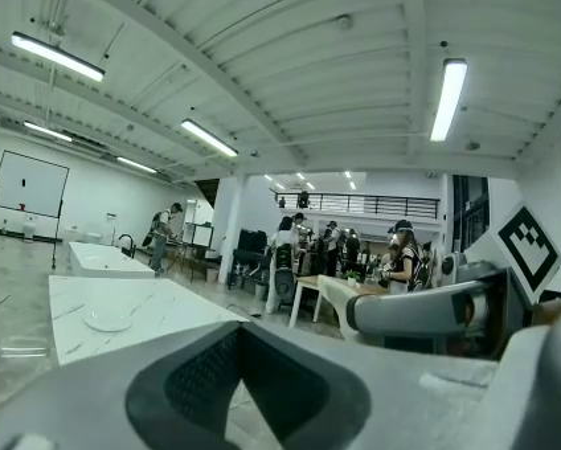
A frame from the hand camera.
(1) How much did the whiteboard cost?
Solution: Can't tell from the photo
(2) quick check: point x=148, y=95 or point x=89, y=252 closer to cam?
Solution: point x=89, y=252
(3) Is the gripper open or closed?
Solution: Partly open, with the fingertips close together
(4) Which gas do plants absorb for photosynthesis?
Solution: Carbon dioxide
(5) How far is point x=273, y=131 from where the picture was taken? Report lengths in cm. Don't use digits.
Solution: two hundred eighty-seven centimetres
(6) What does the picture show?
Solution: A wide-angle view of a large indoor workspace with white tables, several people in the background, long ceiling lights, and a dark gripper in the foreground.
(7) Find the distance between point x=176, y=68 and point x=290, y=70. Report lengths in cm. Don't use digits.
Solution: one hundred thirty-three centimetres
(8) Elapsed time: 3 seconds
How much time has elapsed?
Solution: 3 seconds
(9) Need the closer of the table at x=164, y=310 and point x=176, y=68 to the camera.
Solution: the table at x=164, y=310
